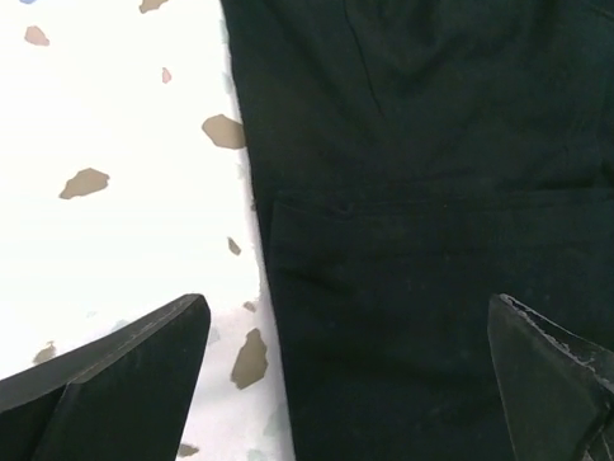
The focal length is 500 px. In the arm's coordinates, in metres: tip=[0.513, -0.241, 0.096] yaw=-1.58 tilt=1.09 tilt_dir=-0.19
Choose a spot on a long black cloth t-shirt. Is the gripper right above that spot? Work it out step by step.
Long black cloth t-shirt: pixel (439, 67)
Where the gripper would land: (298, 314)
Gap right in the image: about 0.070 m
Gap up in the image: about 0.129 m
Image right, in the arm's axes = (cos(yaw), sin(yaw)) = (cos(-1.58), sin(-1.58)) = (-0.009, -1.000)
Image up, in the arm's axes = (-sin(yaw), cos(yaw)) = (1.000, -0.009)
Move = gap right * image right + gap up * image up = 0.070 * (-0.009, -1.000) + 0.129 * (1.000, -0.009) = (0.128, -0.071) m
Goal = tip + move = (0.513, -0.241) + (0.128, -0.071) = (0.641, -0.312) m
Length of the move = sqrt(0.128^2 + (-0.071)^2) = 0.146 m
Lined up (within 0.02 m)? 0.146 >= 0.02, so no
